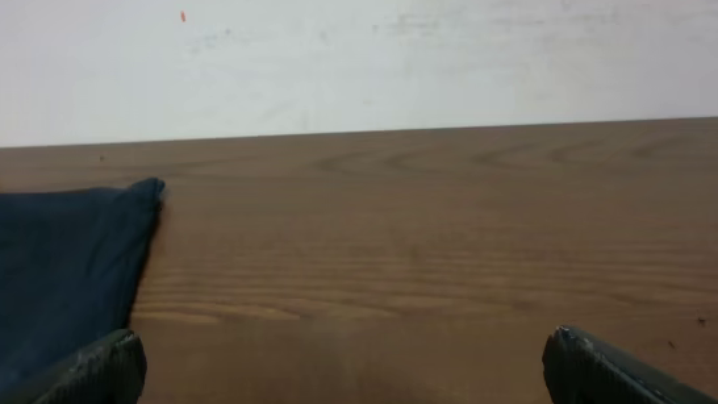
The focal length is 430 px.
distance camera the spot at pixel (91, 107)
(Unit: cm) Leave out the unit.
59.4
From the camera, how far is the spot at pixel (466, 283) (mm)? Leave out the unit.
350
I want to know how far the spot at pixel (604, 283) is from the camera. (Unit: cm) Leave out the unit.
34.6
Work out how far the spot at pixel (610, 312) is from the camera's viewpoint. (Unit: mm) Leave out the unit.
321
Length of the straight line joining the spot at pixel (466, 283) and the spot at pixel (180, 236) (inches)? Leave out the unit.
10.8
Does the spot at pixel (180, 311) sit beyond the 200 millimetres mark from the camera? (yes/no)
Yes
